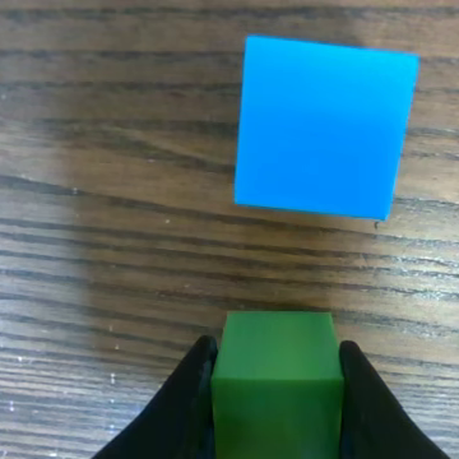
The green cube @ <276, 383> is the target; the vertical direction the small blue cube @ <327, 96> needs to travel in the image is down.
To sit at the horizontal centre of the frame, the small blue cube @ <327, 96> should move left.
